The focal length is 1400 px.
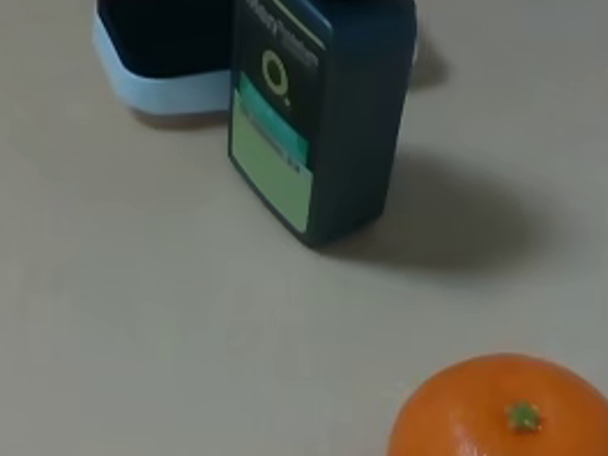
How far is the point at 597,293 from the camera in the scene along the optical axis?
0.523m

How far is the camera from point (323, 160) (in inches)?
19.32

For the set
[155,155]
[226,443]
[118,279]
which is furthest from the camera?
[155,155]

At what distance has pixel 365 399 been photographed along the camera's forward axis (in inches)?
18.78

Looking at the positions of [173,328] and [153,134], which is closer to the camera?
[173,328]

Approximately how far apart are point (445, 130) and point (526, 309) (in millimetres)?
99

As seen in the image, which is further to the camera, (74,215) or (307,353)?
(74,215)

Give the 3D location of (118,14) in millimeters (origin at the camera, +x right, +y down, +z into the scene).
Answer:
(-72, -83, 565)

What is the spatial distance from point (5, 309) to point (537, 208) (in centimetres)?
20.8

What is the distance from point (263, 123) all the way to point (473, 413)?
0.154m

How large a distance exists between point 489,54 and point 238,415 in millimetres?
230

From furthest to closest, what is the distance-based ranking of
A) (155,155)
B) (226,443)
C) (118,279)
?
(155,155) > (118,279) > (226,443)

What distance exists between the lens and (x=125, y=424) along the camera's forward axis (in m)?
0.460

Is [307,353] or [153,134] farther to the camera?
[153,134]

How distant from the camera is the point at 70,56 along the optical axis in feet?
1.920

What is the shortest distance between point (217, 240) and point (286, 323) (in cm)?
4.6

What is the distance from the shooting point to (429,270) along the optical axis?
0.522 metres

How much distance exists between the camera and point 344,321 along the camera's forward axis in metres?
0.501

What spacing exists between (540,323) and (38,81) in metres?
0.222

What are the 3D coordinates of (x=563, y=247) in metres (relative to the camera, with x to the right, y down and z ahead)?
(0.100, 0.007, 0.539)

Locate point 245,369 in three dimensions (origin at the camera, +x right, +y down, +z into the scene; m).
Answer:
(-0.020, 0.049, 0.481)

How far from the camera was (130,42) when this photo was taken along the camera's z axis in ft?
1.827

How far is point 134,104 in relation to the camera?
1.825ft
